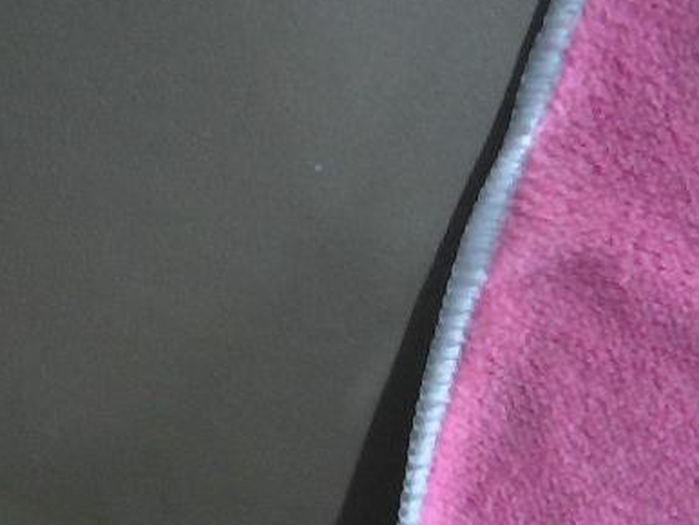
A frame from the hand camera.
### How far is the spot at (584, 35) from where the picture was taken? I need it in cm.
Roughly 16.5 centimetres.

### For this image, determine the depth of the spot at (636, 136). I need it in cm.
Roughly 16.7 centimetres.

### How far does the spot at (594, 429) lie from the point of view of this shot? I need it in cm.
Roughly 16.8 centimetres.

